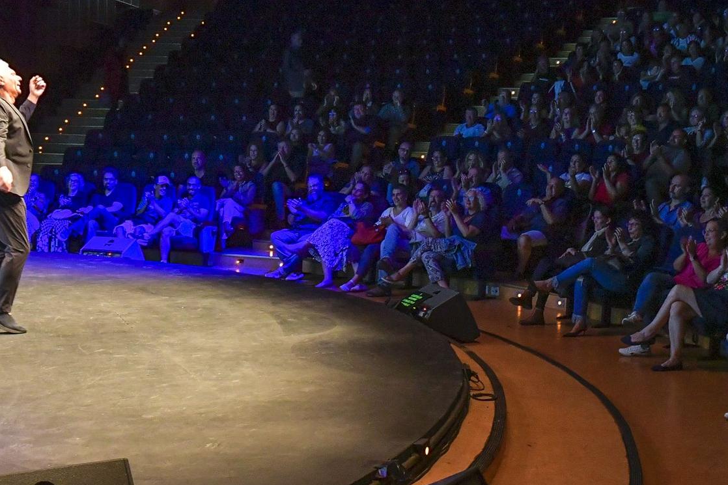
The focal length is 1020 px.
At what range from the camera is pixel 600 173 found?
23.7 ft

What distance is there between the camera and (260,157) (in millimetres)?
9113

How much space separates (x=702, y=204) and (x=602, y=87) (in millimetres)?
2951

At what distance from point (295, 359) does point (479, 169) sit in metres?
3.61

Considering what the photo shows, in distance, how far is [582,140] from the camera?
803 cm

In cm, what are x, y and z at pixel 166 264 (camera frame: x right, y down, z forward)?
(-140, 16, 730)

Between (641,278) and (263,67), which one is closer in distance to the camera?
(641,278)

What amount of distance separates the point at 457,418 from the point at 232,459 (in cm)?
106

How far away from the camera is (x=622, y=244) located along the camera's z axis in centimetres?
623

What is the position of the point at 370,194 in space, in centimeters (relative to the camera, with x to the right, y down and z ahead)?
(5, -37, 793)

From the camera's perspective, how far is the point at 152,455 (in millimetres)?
3118

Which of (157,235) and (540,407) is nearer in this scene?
(540,407)

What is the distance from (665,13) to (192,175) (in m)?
5.56

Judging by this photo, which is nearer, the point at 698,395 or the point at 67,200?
the point at 698,395

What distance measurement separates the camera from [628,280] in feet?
20.3

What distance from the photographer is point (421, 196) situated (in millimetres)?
7426

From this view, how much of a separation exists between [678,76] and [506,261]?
2617 mm

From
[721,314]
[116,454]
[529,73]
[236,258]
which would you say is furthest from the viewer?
[529,73]

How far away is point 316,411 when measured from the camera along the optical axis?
3.63 meters

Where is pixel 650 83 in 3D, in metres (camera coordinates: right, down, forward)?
(2.50, -1.39, 8.82)

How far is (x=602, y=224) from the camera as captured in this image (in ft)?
20.9

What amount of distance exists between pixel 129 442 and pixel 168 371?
950 millimetres

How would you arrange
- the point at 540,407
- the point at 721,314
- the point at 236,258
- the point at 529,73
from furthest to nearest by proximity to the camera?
1. the point at 529,73
2. the point at 236,258
3. the point at 721,314
4. the point at 540,407
